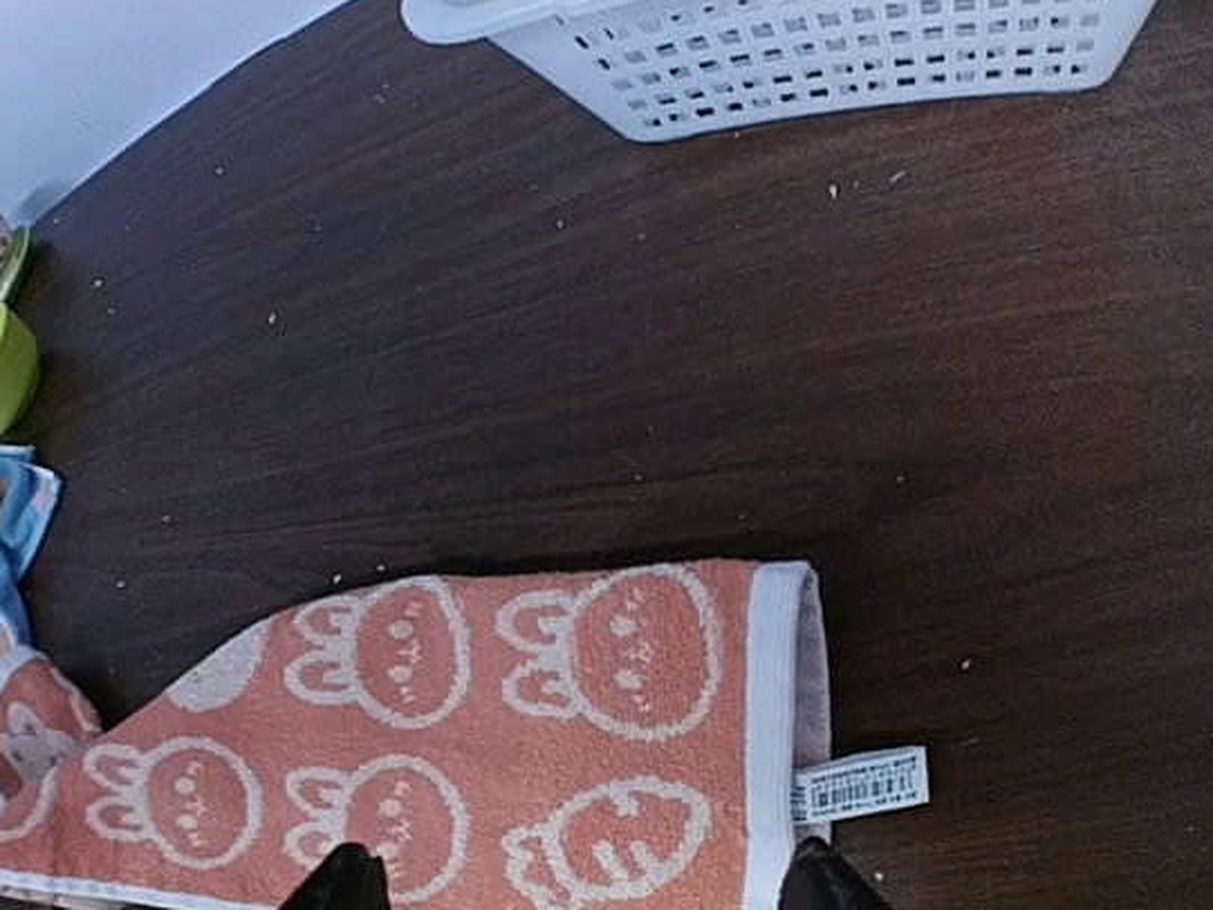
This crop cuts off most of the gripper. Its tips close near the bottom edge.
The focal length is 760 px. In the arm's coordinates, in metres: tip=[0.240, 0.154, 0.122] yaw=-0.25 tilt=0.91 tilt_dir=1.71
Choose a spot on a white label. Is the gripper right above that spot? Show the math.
White label: at (866, 783)
Where the gripper would land: (753, 827)
Offset right in the picture ≈ 0.030 m
Offset up in the picture ≈ 0.009 m
Picture right, in the arm's axes = (cos(yaw), sin(yaw)) = (cos(-0.25), sin(-0.25)) = (0.969, -0.247)
Picture up, in the arm's axes = (-sin(yaw), cos(yaw)) = (0.247, 0.969)
Move = offset right * picture right + offset up * picture up = 0.030 * (0.969, -0.247) + 0.009 * (0.247, 0.969) = (0.031, 0.001) m
Goal = tip + move = (0.240, 0.154) + (0.031, 0.001) = (0.271, 0.155) m
Length of the move = sqrt(0.031^2 + 0.001^2) = 0.031 m
Lined up (within 0.02 m)? 0.031 >= 0.02, so no
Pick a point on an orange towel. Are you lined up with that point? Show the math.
Orange towel: at (563, 754)
Where the gripper would land: (753, 827)
Offset right in the picture ≈ -0.054 m
Offset up in the picture ≈ 0.023 m
Picture right, in the arm's axes = (cos(yaw), sin(yaw)) = (cos(-0.25), sin(-0.25)) = (0.969, -0.247)
Picture up, in the arm's axes = (-sin(yaw), cos(yaw)) = (0.247, 0.969)
Move = offset right * picture right + offset up * picture up = -0.054 * (0.969, -0.247) + 0.023 * (0.247, 0.969) = (-0.047, 0.036) m
Goal = tip + move = (0.240, 0.154) + (-0.047, 0.036) = (0.193, 0.190) m
Length of the move = sqrt((-0.047)^2 + 0.036^2) = 0.059 m
Lined up (within 0.02 m)? 0.059 >= 0.02, so no
